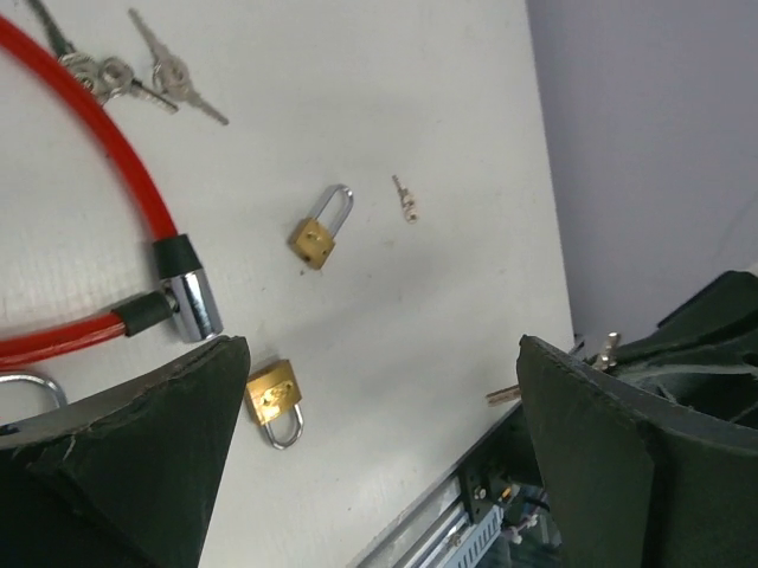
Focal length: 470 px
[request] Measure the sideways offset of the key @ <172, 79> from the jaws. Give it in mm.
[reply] left by 125 millimeters
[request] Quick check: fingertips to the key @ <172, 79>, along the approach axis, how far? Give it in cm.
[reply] about 18.6 centimeters
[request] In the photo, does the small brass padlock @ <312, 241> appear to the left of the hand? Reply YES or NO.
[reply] YES
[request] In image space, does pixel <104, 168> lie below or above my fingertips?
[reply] above
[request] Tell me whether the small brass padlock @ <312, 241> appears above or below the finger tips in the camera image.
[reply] above
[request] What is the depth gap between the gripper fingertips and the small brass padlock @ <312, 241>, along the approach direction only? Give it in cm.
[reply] about 15.8 centimeters
